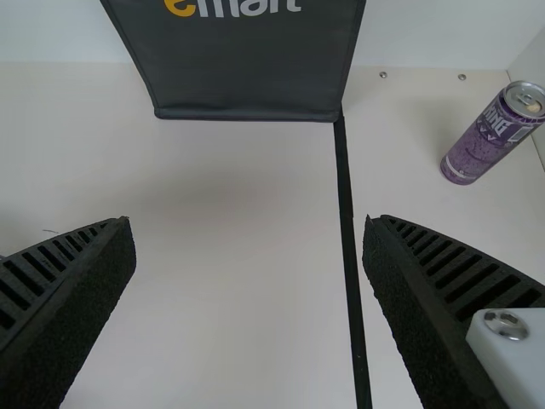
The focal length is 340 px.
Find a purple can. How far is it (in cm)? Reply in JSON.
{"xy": [515, 112], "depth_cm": 36.2}
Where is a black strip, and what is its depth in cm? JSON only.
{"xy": [360, 366], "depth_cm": 38.9}
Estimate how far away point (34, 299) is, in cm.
7.3
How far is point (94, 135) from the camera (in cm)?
52.4
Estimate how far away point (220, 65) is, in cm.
44.5
